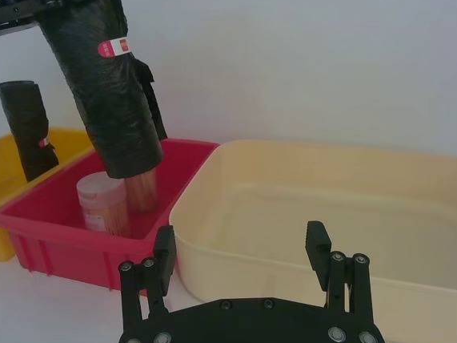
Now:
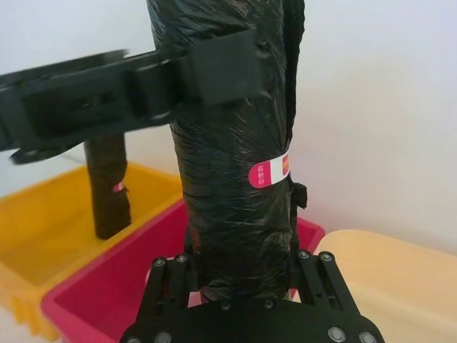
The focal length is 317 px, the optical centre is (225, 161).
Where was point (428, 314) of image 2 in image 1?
[301, 192]
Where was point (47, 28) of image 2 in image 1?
out of view
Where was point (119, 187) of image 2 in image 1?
[44, 143]
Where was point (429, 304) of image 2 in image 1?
[301, 185]
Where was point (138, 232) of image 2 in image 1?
[64, 168]
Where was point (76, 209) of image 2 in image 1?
[6, 175]
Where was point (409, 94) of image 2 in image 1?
[263, 32]
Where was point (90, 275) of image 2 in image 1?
[29, 198]
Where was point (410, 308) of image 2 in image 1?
[289, 191]
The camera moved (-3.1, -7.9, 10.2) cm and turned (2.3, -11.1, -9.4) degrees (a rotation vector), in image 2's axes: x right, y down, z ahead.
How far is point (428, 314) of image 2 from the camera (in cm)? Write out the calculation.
In image 1: (301, 192)
Lens distortion: small
Corrected for the turn = (301, 192) rotated by (-2.3, 11.1, 9.4) degrees = (363, 226)
Disparity in y = 226 − 314 = -88 px
Pixels from centre = 226 − 161 = 65 px
Depth = (focal length × move down − pixels from centre × move ahead) / disparity = (317 × (-7.9) − 65 × 10.2) / (-88) = (-2504.3 − 663) / (-88) = -3167.3 / (-88) = 36.0 cm
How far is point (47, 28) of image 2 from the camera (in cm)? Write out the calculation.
In image 1: out of view, so can't triangulate
Depth ≈ 58.7 cm
